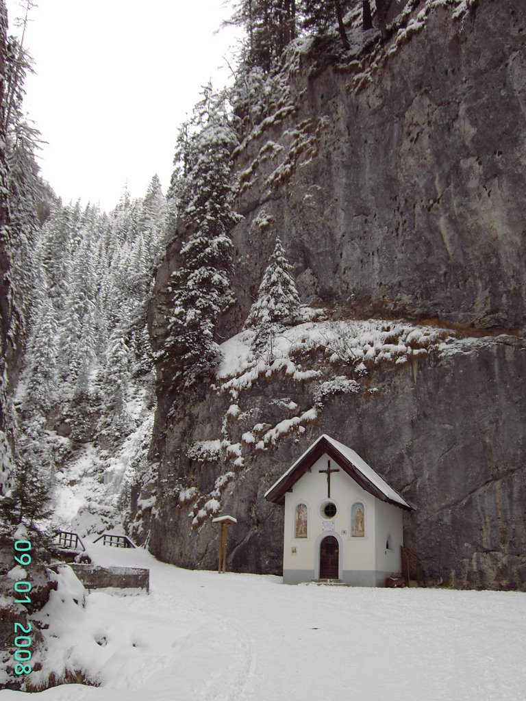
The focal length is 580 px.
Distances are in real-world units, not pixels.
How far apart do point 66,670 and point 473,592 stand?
14.7m

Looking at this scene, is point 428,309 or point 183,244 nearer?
point 428,309

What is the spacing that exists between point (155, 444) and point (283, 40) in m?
29.9

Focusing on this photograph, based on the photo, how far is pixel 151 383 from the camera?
5084cm

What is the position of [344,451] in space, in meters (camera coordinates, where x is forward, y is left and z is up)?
(23.28, -3.28, -4.08)

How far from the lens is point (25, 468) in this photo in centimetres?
1112

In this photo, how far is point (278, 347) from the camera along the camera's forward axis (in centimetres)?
3045

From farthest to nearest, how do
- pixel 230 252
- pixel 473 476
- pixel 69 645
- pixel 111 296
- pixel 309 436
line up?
pixel 111 296 > pixel 230 252 > pixel 309 436 > pixel 473 476 > pixel 69 645

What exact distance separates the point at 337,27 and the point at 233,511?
30.9 m

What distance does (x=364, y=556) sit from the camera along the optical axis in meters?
21.7

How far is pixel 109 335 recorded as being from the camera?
2827 inches

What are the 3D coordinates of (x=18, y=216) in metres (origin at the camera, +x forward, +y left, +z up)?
(32.53, 13.82, 7.56)

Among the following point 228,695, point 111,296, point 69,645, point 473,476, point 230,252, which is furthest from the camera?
point 111,296

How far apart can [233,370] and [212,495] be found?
6.96 meters

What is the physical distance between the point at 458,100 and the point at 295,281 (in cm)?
1200

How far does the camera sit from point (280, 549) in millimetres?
25797

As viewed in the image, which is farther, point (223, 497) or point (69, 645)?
point (223, 497)

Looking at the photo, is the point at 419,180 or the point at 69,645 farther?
the point at 419,180

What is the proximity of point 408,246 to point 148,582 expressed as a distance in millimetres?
19169

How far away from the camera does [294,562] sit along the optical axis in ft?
76.1

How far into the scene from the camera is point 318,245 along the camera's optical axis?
1251 inches

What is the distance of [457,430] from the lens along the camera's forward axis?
2350cm

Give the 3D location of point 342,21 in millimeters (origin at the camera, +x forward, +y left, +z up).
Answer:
(34656, -4797, 19783)
